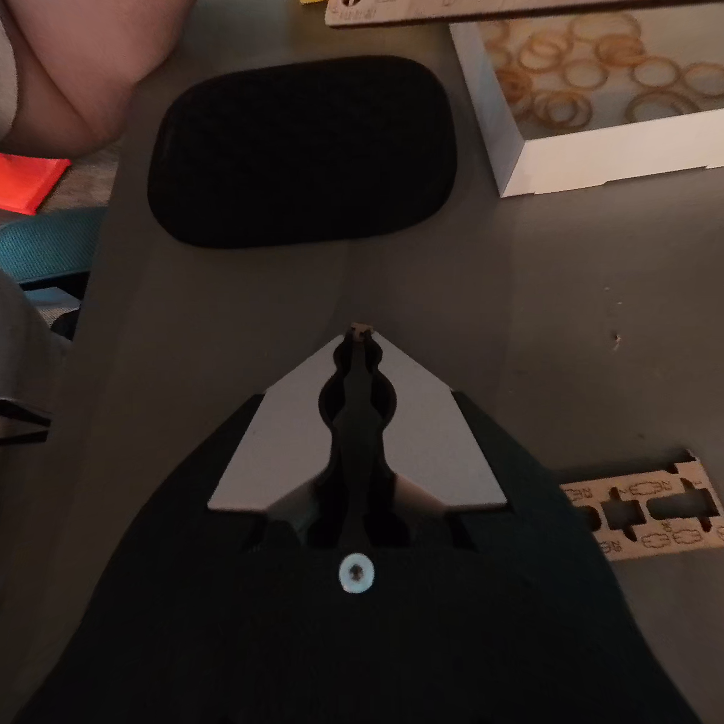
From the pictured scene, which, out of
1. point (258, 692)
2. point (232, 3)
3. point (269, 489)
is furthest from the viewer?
point (232, 3)

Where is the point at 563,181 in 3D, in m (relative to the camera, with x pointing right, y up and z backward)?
(0.109, 0.098, -0.165)

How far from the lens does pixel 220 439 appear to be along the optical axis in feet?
0.262

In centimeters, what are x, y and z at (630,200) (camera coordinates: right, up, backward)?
(14.6, 8.8, -16.5)

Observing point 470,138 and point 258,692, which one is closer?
point 258,692

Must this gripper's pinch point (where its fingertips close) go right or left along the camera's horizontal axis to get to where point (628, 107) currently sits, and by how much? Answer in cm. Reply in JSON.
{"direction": "right", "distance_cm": 16.2}

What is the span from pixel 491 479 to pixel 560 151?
6.47 inches

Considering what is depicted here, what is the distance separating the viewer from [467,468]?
0.072m

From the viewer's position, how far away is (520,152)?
146 mm

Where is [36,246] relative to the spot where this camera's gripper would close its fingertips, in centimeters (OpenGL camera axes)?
(-36.0, 11.5, -18.4)

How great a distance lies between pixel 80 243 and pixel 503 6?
428 mm

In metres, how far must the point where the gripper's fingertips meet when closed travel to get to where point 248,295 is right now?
0.069

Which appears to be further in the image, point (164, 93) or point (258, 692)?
point (164, 93)

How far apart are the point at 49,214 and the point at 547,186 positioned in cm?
50.3

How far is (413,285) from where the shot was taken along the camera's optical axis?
0.163 meters

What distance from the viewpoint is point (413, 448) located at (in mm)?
77

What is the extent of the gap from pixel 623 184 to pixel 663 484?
0.516 ft

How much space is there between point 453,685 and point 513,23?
341 mm

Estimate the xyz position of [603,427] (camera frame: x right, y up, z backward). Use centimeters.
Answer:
(10.6, -2.9, -13.4)

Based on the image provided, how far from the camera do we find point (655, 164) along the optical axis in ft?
0.527

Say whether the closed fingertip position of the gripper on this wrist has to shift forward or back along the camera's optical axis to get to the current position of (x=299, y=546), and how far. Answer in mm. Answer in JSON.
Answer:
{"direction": "back", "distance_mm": 96}

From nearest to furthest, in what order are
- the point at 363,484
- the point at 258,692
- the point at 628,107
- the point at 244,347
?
the point at 258,692
the point at 363,484
the point at 244,347
the point at 628,107

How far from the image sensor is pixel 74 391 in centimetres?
16.2

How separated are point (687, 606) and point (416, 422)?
0.132 metres

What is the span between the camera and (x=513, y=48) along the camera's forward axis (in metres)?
0.206

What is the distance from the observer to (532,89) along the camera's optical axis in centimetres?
19.3
